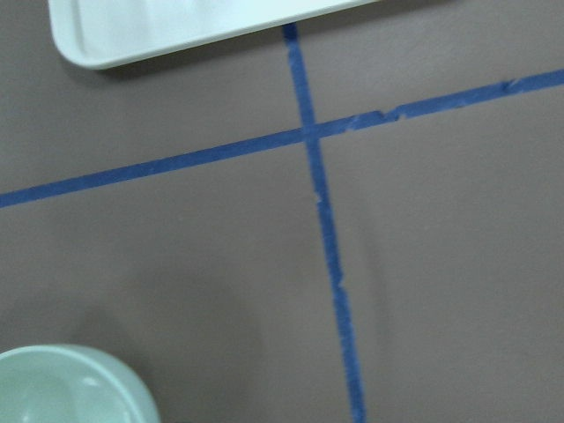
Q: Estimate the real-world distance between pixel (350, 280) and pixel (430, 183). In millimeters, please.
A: 83
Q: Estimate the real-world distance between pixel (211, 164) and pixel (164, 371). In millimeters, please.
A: 147
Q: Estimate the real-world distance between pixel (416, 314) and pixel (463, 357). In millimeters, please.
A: 40
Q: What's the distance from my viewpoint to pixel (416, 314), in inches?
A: 10.5
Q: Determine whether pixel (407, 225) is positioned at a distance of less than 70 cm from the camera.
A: Yes.
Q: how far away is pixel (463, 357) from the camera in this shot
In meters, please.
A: 0.261
